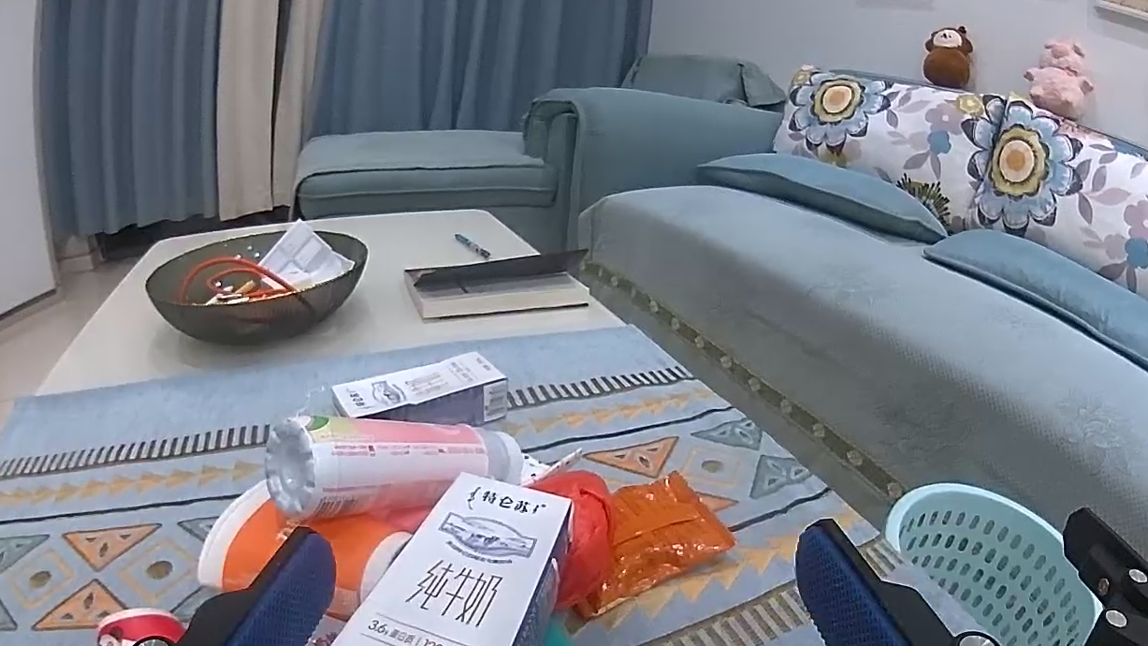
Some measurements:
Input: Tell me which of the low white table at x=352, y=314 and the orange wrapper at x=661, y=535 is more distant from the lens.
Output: The low white table
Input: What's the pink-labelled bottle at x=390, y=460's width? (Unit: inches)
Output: Around 1.9 in
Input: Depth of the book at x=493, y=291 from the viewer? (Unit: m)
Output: Around 0.704 m
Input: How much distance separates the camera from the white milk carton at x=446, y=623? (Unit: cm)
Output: Around 17.5 cm
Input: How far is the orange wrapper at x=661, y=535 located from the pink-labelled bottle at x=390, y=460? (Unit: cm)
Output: Around 17.0 cm
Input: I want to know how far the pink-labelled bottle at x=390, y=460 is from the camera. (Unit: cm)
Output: Around 27.9 cm
